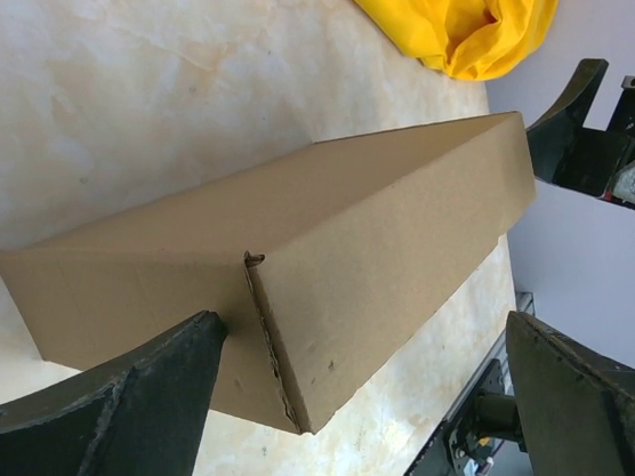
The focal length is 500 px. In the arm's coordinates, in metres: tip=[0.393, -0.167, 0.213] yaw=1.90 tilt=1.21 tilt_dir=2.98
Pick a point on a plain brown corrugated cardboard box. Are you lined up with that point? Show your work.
Plain brown corrugated cardboard box: pixel (324, 245)
Where the gripper would land if lowered straight down: (323, 323)
Offset right in the image ≈ -0.002 m
Offset up in the image ≈ 0.025 m
Image right, in the arm's axes = (cos(yaw), sin(yaw)) = (cos(1.90), sin(1.90)) = (-0.323, 0.946)
Image up, in the arm's axes = (-sin(yaw), cos(yaw)) = (-0.946, -0.323)
Move = offset right × image right + offset up × image up = -0.002 × (-0.323, 0.946) + 0.025 × (-0.946, -0.323) = (-0.023, -0.010) m
Goal = tip + move = (0.393, -0.167) + (-0.023, -0.010) = (0.370, -0.177) m
Length of the move = √((-0.023)² + (-0.010)²) = 0.025 m
Lined up (within 0.02 m)? 0.025 ≥ 0.02, so no
